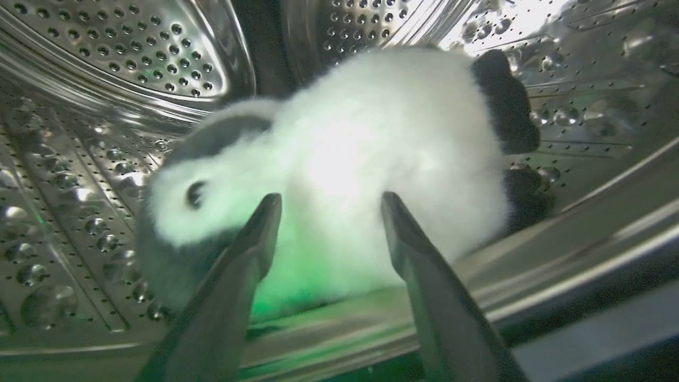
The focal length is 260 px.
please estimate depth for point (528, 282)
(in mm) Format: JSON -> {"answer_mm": 78}
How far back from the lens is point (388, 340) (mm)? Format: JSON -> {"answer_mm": 83}
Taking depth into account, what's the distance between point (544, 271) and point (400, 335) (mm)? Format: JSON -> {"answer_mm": 49}
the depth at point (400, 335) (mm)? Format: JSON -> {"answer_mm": 83}
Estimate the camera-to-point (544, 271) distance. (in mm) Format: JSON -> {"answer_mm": 77}
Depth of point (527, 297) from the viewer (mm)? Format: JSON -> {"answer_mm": 76}
